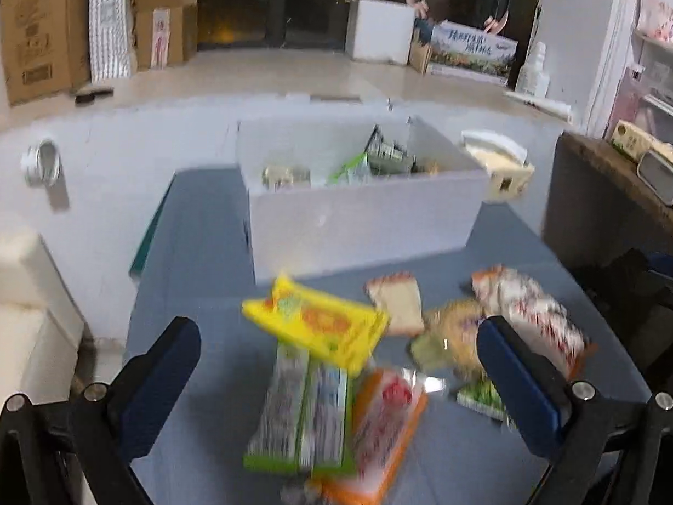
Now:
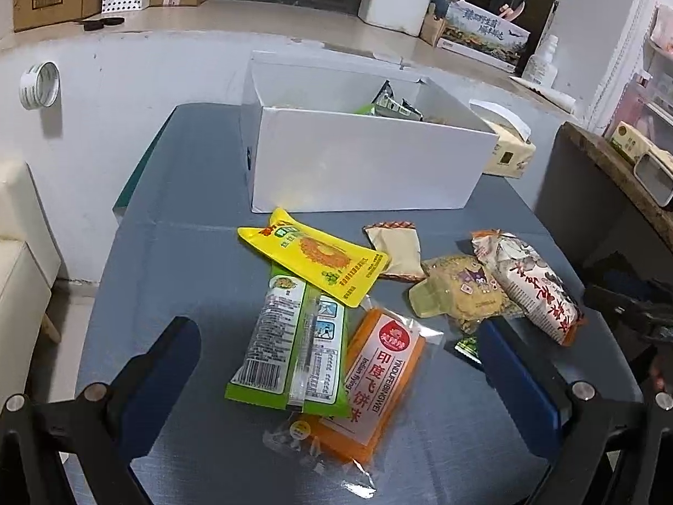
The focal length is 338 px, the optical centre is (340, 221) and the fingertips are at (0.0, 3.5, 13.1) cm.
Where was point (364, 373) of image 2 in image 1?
[369, 433]
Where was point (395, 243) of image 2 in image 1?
[396, 299]
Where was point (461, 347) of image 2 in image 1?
[463, 394]
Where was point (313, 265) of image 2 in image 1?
[315, 335]
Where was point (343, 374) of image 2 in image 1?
[348, 437]
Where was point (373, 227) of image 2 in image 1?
[374, 283]
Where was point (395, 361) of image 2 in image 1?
[399, 418]
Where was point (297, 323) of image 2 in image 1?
[303, 393]
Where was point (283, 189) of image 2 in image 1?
[283, 257]
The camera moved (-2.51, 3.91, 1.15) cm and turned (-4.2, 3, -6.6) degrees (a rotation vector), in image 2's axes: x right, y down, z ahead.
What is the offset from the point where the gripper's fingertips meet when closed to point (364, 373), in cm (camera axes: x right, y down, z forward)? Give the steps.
In image 1: (369, 433)
Lens distortion: large, but it mostly cancels out here
Corrected for the turn = (369, 433) rotated by (4.2, -3, 6.6) degrees = (328, 401)
Shift in x = 328 - 364 = -36 px
Pixels from centre = 328 - 340 = -12 px
Depth = (focal length * move right - pixels from centre * move ahead) / shift = (338 * (-2.51) - (-12) * 1.15) / (-36) = (-848.38 - (-13.8)) / (-36) = -834.58 / (-36) = 23.2 cm
Right of the camera: about 1.8 cm
Down from the camera: about 11.2 cm
Offset = (right, down, depth) - fingertips = (1.8, 11.2, 23.2) - (0.0, 3.5, 13.1) = (1.8, 7.7, 10.1) cm
If I closed now, would that point be between the fingertips? no
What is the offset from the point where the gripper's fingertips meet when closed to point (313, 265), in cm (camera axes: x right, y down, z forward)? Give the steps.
In image 1: (315, 335)
Lens distortion: too large to triangulate
Depth by eye: about 27.7 cm
Right of the camera = (x - centre x) * depth / focal length = (313 - 340) * 27.7 / 338 = -2.2 cm
Down from the camera = (y - centre y) * depth / focal length = (265 - 221) * 27.7 / 338 = 3.6 cm
Offset = (right, down, depth) - fingertips = (-2.2, 3.6, 27.7) - (0.0, 3.5, 13.1) = (-2.2, 0.1, 14.6) cm
If I closed now, would that point be between the fingertips? no
